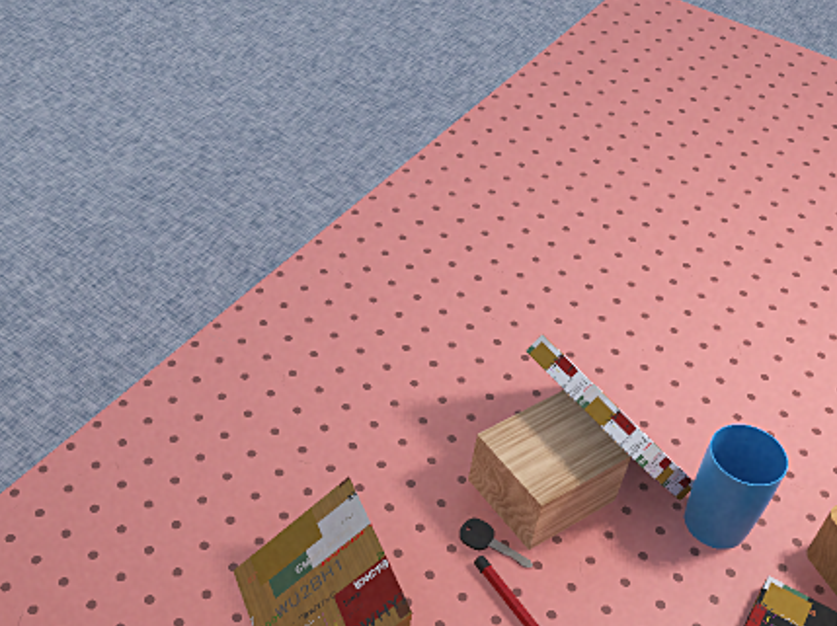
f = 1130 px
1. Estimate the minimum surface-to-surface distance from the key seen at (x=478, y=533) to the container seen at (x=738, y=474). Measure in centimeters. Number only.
12.6
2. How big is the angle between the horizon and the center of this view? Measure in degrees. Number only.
45
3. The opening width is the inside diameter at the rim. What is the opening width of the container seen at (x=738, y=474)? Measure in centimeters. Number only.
5.2
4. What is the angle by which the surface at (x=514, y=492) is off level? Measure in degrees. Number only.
89
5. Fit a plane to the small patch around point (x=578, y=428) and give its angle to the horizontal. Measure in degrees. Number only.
0
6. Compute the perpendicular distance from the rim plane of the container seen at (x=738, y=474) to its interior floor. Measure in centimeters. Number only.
8.0
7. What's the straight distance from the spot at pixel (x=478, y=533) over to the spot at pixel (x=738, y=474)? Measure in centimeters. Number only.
20.0
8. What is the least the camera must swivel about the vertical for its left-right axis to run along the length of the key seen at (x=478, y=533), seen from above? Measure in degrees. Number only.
33
